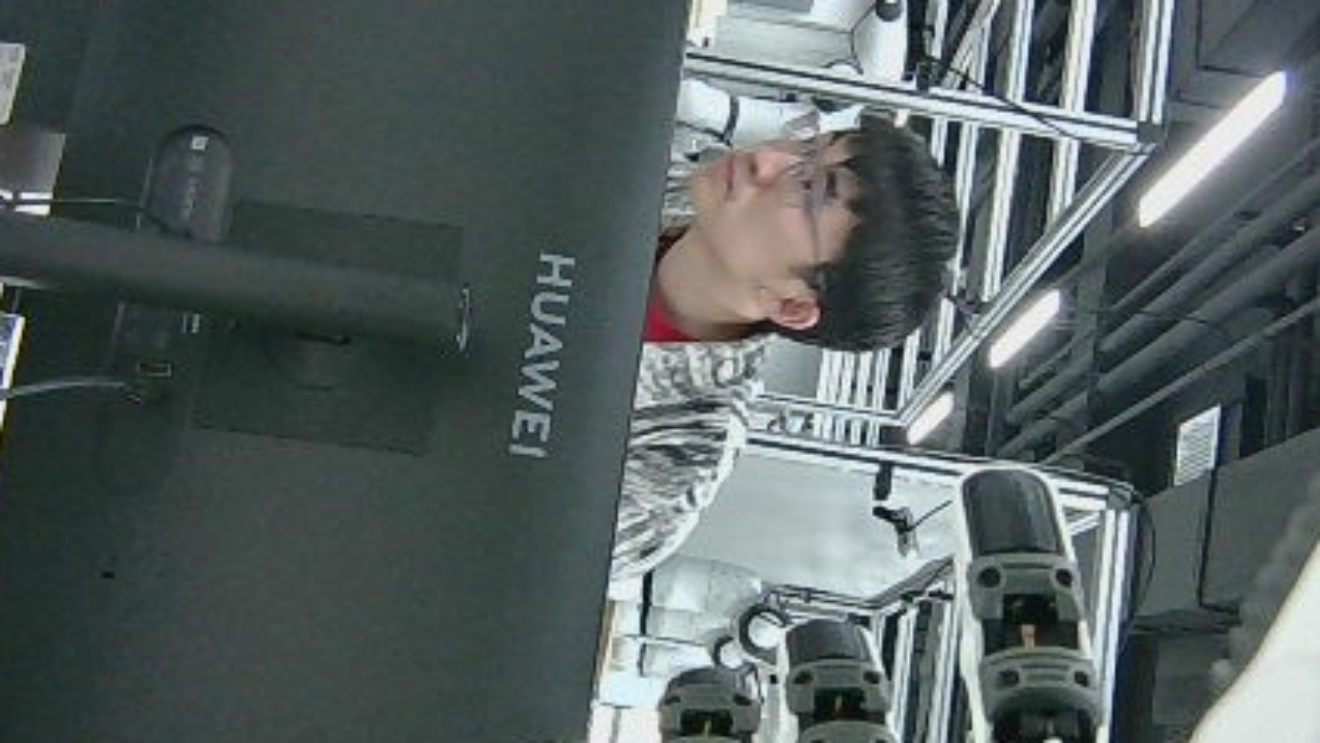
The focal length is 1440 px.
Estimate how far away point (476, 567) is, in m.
0.714
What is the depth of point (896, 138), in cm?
136.6
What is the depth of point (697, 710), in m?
0.216
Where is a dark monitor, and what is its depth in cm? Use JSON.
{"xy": [287, 595], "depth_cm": 71.2}
